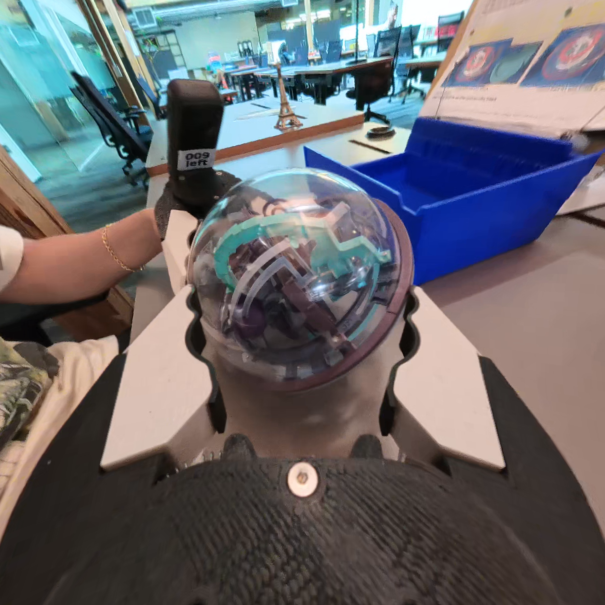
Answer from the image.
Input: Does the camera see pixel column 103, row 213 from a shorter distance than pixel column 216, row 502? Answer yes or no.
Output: No.
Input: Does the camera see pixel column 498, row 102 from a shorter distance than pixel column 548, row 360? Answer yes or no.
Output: No.
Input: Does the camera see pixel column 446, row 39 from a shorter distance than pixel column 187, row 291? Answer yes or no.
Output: No.
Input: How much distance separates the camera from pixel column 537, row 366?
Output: About 20.6 cm.
